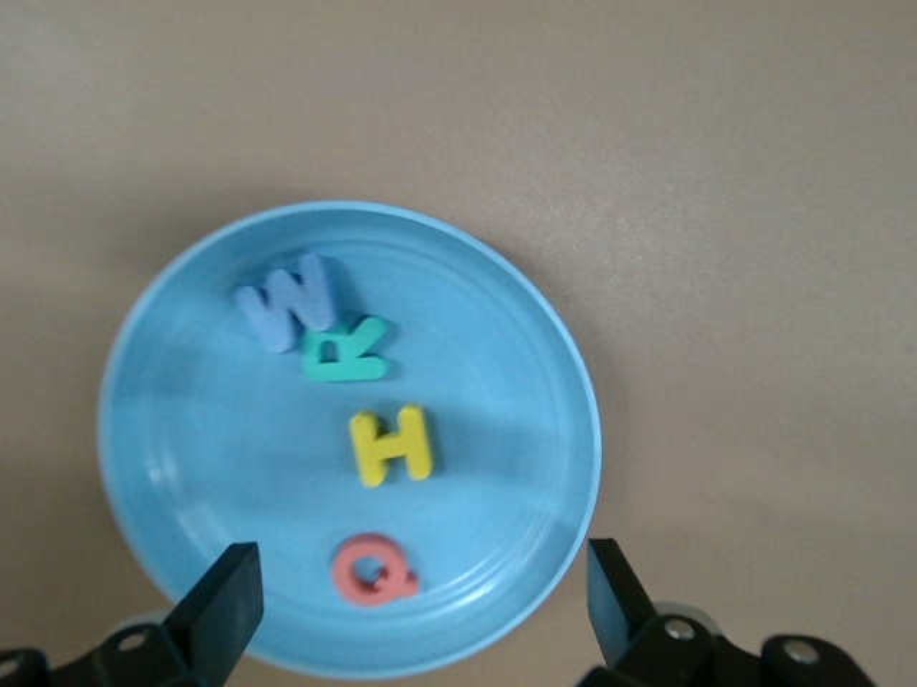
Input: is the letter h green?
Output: no, the h is yellow.
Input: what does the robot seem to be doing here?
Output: picking up or placing toy letters
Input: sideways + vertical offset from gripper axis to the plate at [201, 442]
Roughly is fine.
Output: 101mm left / 9mm up.
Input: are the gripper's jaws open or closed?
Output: the jaws are open, with a wide gap between them.
